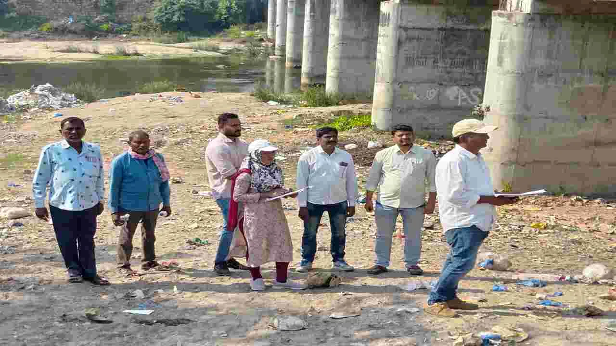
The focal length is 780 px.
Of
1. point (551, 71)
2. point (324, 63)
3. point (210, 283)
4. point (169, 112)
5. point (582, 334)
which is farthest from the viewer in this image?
point (324, 63)

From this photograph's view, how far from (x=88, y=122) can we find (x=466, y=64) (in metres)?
8.65

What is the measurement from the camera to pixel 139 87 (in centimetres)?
2880

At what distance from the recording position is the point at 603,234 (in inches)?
371

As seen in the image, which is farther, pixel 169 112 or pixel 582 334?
pixel 169 112

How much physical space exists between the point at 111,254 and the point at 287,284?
2.25 m

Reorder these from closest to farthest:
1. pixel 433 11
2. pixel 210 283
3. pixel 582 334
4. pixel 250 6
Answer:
pixel 582 334 < pixel 210 283 < pixel 433 11 < pixel 250 6

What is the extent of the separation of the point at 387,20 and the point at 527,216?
25.0 ft

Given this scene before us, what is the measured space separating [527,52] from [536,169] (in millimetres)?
1695

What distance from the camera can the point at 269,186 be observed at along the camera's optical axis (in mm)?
6316

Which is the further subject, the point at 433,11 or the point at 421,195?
the point at 433,11

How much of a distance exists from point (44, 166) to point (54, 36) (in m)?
51.2

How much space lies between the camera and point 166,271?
7.21 metres

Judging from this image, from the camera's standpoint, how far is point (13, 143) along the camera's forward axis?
15.5 meters

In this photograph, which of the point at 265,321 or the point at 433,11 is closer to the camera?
the point at 265,321

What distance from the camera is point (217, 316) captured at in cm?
598

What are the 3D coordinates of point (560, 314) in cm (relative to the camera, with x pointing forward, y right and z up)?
(579, 187, -105)

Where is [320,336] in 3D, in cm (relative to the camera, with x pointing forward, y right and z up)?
(555, 9, -116)

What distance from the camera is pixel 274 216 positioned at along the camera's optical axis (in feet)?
21.0

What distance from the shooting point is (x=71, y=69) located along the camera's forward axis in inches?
1366

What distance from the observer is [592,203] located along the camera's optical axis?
433 inches

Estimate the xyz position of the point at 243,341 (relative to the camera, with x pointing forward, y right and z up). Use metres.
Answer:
(5.47, -0.45, -1.18)

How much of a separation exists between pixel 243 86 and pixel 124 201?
23.7 metres
